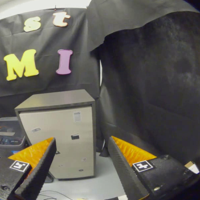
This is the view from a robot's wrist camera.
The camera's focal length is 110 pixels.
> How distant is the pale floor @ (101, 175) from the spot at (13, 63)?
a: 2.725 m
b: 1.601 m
b
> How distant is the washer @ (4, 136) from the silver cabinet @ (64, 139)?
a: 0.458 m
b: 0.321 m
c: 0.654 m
a
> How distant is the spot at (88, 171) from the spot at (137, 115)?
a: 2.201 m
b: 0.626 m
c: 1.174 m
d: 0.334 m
b
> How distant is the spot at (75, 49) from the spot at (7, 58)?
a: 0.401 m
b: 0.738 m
b
